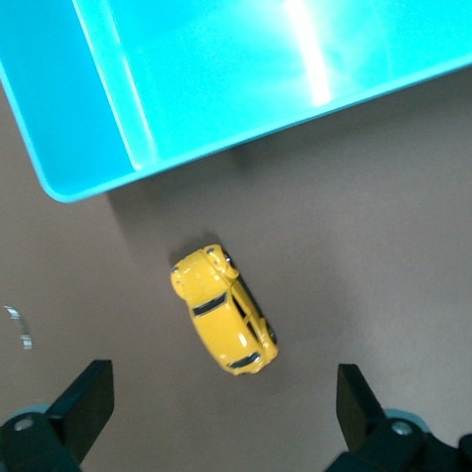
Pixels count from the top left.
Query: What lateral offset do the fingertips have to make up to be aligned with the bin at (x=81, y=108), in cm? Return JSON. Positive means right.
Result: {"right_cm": -10.0}
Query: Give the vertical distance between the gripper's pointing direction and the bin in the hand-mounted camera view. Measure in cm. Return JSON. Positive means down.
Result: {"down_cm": -14.1}
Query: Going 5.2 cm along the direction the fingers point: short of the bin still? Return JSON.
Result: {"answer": true}
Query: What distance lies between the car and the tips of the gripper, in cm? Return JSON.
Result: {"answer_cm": 11.0}
